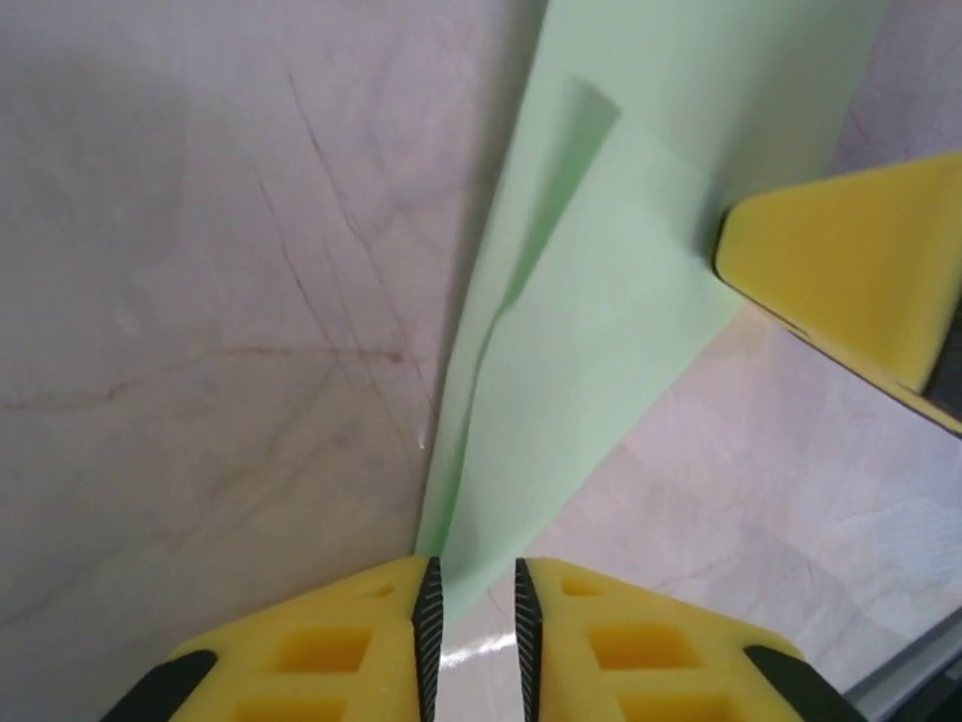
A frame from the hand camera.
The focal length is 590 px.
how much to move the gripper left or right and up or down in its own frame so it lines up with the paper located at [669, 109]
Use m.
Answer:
0.034 right / 0.067 up
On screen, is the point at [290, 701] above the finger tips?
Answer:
no
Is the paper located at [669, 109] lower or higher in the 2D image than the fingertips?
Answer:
higher
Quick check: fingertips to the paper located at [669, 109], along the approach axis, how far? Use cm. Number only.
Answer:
4.4
